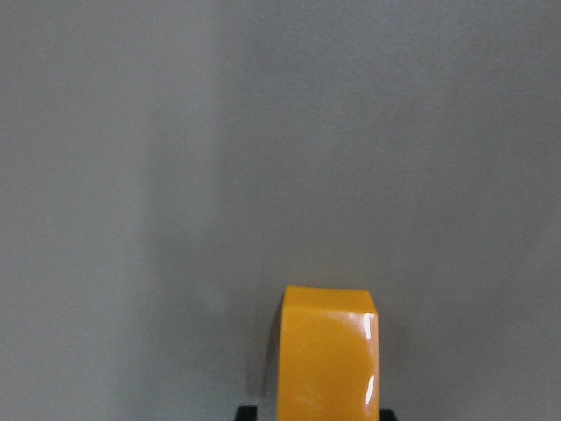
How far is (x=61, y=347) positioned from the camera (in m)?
0.163

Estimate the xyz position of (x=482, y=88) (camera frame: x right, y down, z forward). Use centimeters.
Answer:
(6.7, -4.0, 13.5)

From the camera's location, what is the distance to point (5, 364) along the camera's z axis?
0.166 meters

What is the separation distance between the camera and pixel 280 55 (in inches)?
5.40

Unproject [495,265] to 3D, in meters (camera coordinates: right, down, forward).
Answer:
(0.077, 0.020, 0.146)

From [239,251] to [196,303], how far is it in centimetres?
2.7

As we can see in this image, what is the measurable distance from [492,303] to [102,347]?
0.150 metres

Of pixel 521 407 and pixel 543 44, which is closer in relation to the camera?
pixel 543 44

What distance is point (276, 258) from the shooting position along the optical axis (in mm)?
150

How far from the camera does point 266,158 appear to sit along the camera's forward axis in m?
0.144

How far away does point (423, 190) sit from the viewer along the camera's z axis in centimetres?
14.2

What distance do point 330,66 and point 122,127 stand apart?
0.076 meters

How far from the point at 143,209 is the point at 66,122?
0.135 ft

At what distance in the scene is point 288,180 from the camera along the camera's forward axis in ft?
0.475

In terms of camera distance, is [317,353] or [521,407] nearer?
[317,353]

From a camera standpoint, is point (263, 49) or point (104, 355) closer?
point (263, 49)

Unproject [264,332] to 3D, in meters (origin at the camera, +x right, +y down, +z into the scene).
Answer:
(-0.007, 0.048, 0.156)

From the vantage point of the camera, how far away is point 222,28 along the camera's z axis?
0.137 metres

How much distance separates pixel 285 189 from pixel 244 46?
0.051 m

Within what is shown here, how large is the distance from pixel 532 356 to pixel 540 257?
39 mm

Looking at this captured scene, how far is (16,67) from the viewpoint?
14.3 cm
